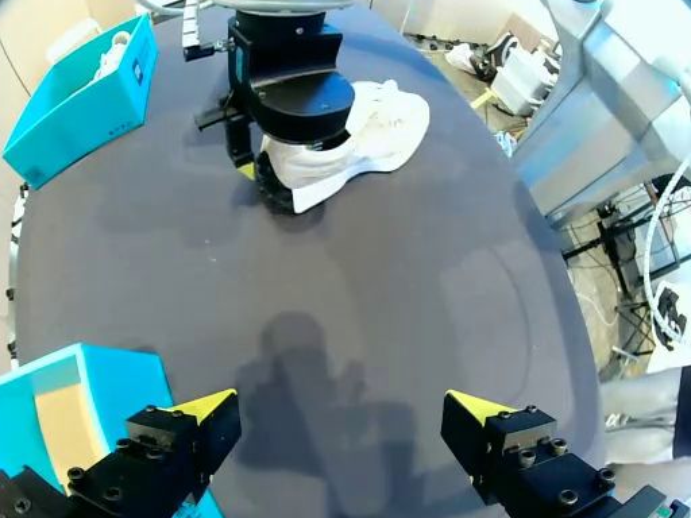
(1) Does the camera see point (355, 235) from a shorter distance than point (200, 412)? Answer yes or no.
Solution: No.
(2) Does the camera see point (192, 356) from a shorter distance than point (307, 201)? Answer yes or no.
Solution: Yes.
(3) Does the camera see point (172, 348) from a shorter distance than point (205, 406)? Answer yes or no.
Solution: No.
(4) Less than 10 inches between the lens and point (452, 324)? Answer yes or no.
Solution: No.
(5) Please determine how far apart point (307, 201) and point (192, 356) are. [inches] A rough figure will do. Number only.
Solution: 9
